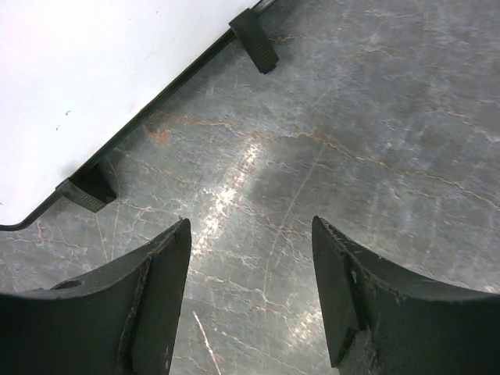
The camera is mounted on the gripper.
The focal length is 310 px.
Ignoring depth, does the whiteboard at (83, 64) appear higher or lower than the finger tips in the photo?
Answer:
higher
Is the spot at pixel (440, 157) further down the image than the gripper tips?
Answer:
no
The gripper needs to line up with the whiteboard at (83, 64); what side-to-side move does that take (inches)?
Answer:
left by 3.6 inches
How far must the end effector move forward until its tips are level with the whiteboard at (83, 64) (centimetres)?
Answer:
7.7 centimetres
